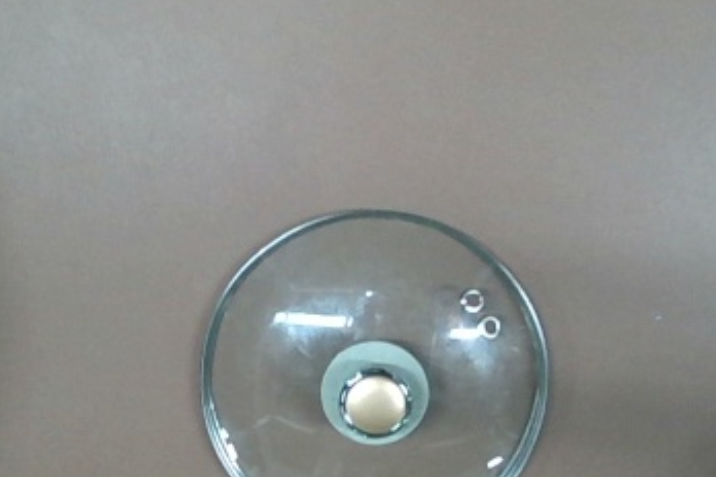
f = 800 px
Query: If a lid made to fit the tan knob were put over the lid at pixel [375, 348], would it be too small?
A. yes B. no
Result: A
Query: If told to leave out the wider object, which of the lid or the tan knob would you keep?
A. the lid B. the tan knob
Result: B
